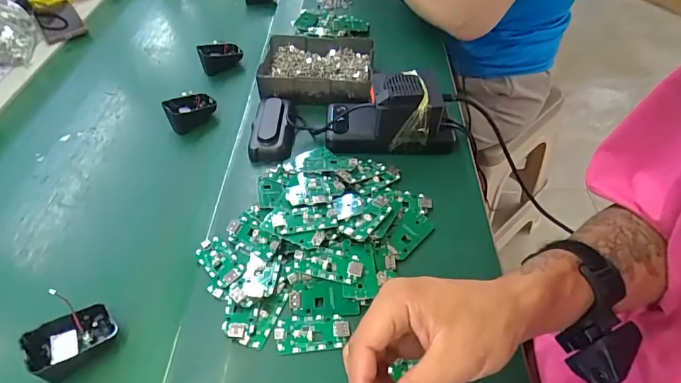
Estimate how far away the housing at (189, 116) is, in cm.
58.7
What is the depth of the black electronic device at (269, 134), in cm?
54.1
